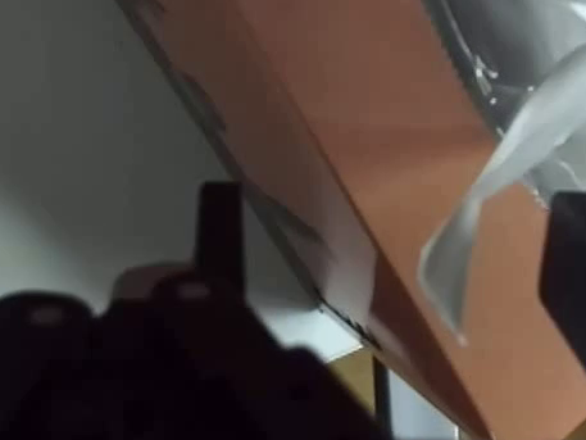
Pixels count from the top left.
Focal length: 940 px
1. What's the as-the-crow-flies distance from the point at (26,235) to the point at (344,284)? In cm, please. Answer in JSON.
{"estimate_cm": 11.1}
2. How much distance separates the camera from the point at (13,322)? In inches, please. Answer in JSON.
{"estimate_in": 4.5}
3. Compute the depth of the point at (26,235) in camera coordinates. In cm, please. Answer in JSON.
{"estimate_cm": 32.3}
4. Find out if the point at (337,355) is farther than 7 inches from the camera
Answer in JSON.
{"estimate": true}
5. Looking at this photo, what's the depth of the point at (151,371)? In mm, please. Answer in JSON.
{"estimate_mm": 118}
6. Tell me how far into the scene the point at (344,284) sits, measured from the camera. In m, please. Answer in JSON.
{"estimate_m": 0.303}
